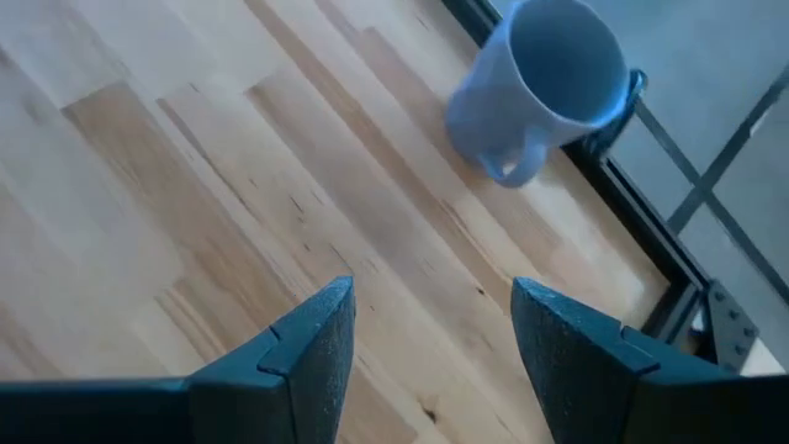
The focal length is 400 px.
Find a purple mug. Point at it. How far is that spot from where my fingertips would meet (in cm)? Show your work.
Where the fingertips would meet: at (439, 291), depth ≈ 10.9 cm
Purple mug: at (550, 80), depth ≈ 28.2 cm
Forward = object depth − fingertip depth = 28.2 − 10.9 = 17.3 cm
Right of the fingertips ≈ 9.6 cm
Down from the fingertips ≈ -12.0 cm
Distance = √(forward² + right² + down²) = √(17.3² + 9.6² + (-12.0)²) = 23.1 cm
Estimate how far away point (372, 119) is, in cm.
29.0
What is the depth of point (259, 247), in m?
0.246
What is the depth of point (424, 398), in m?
0.260
